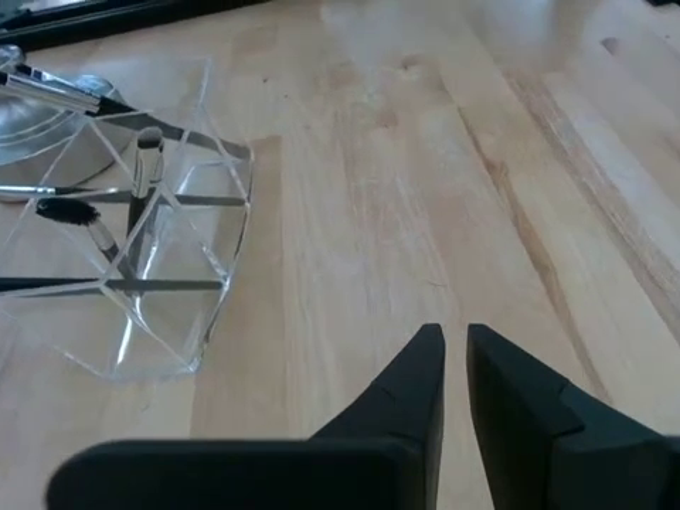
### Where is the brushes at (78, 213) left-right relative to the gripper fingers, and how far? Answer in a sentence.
The lateral offset of the brushes at (78, 213) from the gripper fingertips is 0.113m left.

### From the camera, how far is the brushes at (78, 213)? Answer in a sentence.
From the viewpoint of this photo, the brushes at (78, 213) are 0.143m away.

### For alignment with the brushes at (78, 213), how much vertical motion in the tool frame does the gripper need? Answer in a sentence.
In the end effector's frame, the brushes at (78, 213)'s up/down displacement from the approach line is 0.020m up.

